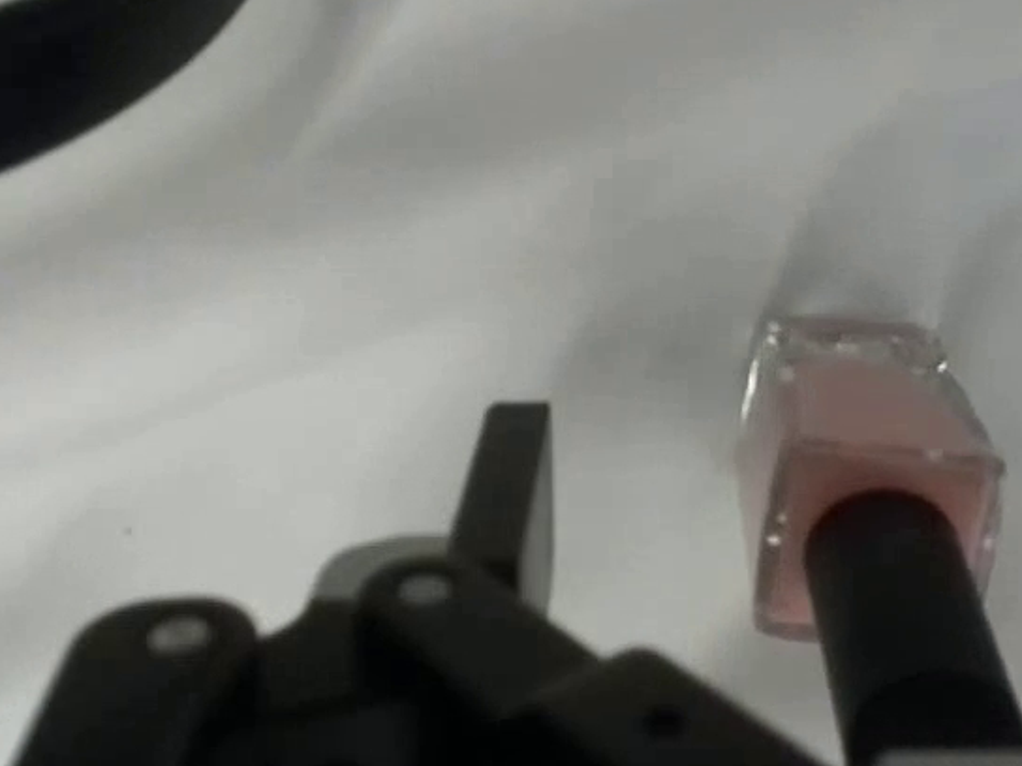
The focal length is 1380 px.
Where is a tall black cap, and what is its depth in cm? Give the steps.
Pixel: (910, 631)
Endpoints: (824, 654), (986, 614)
Size in the image = √((986 - 824)² + (654 - 614)²) = 167 px
Physical size ≈ 1.8 cm
Depth = focal length · physical size / size in the image = 1380 · 1.8 / 167 = 14.9 cm
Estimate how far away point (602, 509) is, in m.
0.21
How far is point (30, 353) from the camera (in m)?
0.20
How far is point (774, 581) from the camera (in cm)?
16.8
